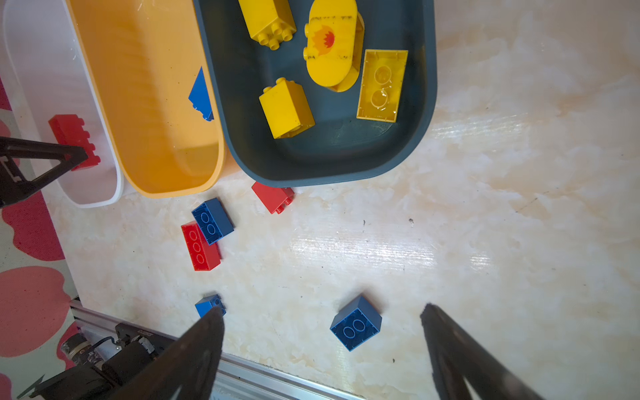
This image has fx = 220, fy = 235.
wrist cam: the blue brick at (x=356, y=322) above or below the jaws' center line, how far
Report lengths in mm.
down by 139
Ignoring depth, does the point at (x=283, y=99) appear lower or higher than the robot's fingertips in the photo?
higher
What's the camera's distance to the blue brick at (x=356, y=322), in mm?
241
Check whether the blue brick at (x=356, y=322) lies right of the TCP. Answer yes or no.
yes
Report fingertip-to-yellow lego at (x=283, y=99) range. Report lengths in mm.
168
